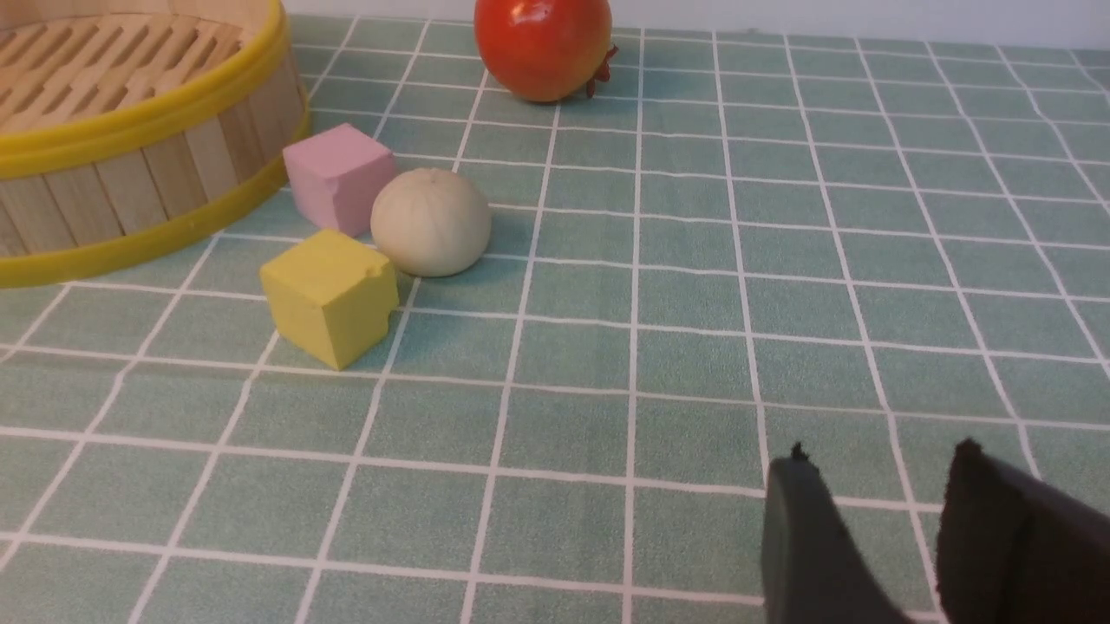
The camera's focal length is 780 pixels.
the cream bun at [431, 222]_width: 5.2 centimeters.
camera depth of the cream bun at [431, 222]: 33.2 centimeters.
